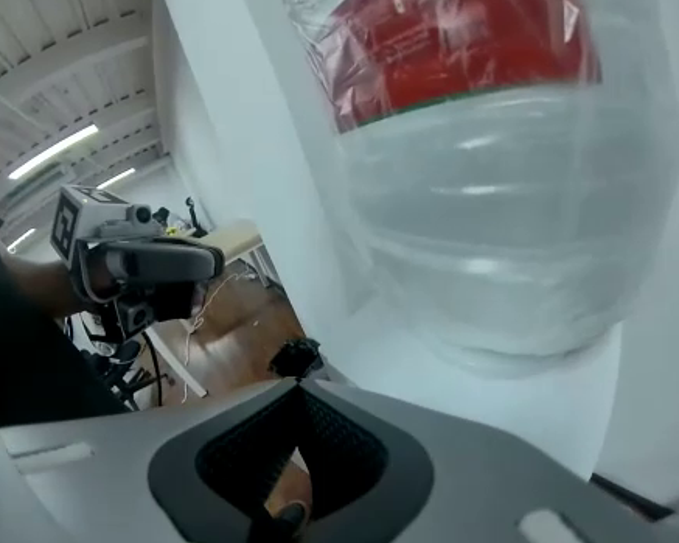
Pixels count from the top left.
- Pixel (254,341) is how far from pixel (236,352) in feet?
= 0.6
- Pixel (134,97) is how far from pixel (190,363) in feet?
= 12.9
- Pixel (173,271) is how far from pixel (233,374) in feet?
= 5.6
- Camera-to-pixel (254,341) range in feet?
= 6.0
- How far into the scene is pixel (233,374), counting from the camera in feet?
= 5.1
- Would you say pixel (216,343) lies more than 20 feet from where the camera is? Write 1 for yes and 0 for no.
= 0
